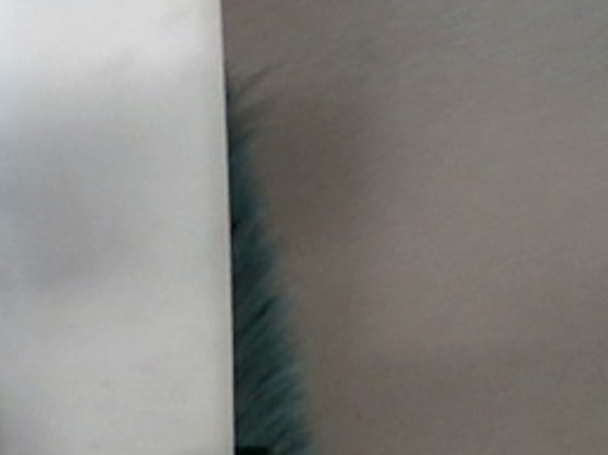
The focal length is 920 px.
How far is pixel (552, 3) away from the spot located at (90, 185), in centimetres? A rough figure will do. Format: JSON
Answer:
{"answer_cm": 10}
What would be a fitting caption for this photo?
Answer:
Teal fuzz peeking out from behind a pale panel
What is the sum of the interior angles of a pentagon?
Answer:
The interior angles of a pentagon add up to 540 degrees.
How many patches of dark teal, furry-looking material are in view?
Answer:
There is one.
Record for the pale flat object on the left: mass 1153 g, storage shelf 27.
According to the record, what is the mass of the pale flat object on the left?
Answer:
1153 g
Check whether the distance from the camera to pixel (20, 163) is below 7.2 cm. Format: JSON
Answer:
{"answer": false}
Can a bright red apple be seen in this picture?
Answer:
No, there isn't one.
